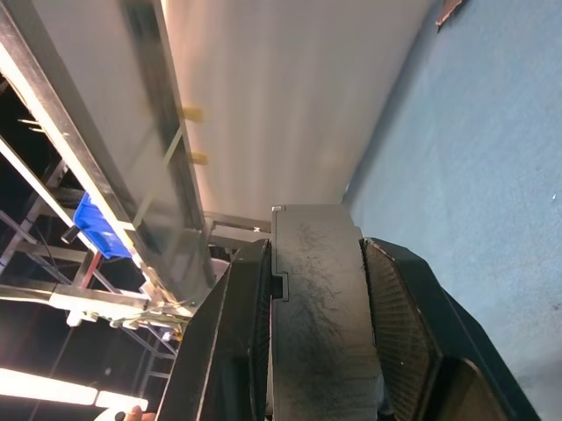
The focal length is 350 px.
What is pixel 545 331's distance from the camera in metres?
0.220

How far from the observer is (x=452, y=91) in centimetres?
40.7

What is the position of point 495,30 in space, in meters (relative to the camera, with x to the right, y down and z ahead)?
(0.215, -0.178, 0.335)

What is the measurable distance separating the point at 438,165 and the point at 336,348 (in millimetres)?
389

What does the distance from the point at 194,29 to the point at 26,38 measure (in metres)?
0.368

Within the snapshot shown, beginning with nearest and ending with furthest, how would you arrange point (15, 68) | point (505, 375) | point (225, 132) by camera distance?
point (505, 375) < point (15, 68) < point (225, 132)

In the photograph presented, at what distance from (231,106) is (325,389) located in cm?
72.8

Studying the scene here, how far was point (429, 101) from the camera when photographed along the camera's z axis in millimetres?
468

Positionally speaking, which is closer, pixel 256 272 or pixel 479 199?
pixel 256 272

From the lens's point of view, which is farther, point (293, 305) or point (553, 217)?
point (553, 217)

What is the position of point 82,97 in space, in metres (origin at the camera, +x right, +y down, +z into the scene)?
(-0.225, -0.132, 0.397)

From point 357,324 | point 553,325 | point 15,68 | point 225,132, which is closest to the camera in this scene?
point 357,324

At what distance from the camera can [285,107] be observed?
0.746 metres

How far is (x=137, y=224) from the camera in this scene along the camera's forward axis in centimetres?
62.7

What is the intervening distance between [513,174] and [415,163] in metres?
0.217

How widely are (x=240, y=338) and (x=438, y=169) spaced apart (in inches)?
16.13

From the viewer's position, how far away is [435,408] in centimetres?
6.2

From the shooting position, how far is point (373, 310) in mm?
84

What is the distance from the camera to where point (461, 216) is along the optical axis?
13.60 inches

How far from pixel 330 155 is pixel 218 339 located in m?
0.828

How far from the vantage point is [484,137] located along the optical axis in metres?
0.326

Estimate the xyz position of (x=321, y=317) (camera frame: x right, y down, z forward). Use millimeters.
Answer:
(11, 26, 85)

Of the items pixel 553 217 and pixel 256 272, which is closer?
pixel 256 272
